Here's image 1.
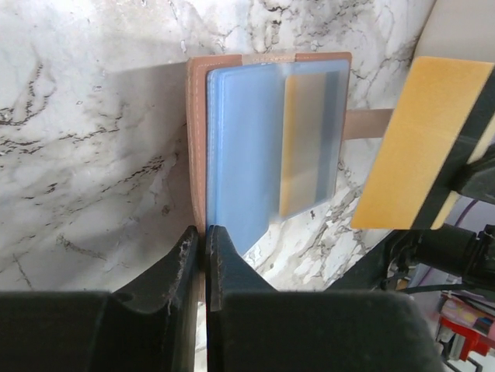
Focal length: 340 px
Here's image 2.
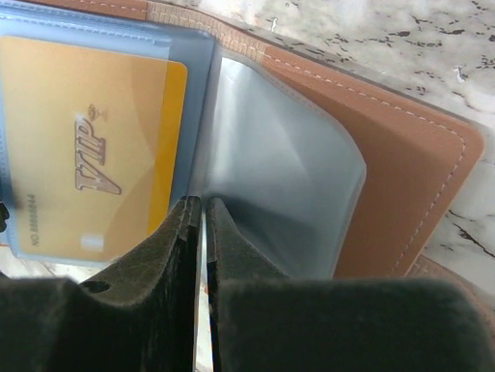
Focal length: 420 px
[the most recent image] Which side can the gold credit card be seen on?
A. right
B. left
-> B
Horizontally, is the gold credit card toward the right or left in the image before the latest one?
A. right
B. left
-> A
